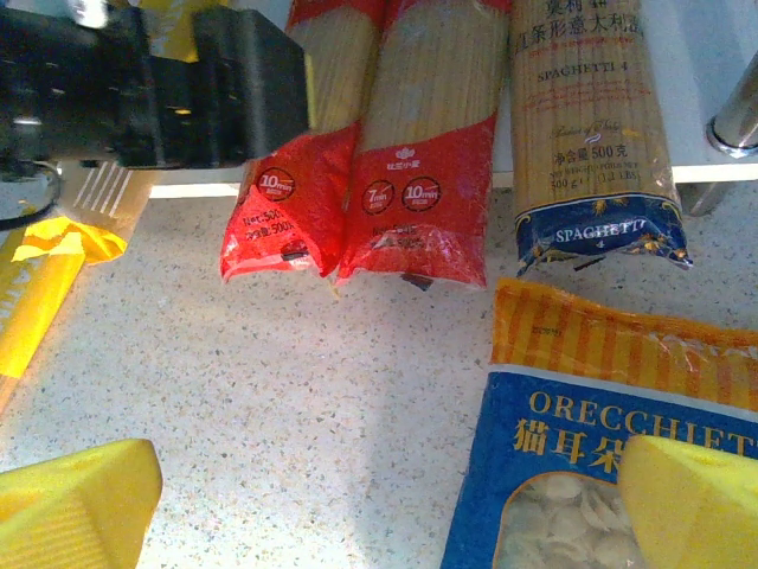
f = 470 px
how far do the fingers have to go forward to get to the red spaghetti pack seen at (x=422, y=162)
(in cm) The red spaghetti pack seen at (x=422, y=162): 18.4 cm.
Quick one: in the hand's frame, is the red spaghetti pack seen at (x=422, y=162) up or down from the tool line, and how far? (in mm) Move the gripper 23 mm up.
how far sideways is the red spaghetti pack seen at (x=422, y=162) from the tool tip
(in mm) Best guess: 20 mm to the right.
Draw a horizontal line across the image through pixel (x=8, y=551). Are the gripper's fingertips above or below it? The gripper's fingertips appear above pixel (x=8, y=551) in the image.
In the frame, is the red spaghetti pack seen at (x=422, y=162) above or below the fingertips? The red spaghetti pack seen at (x=422, y=162) appears above the fingertips in the frame.
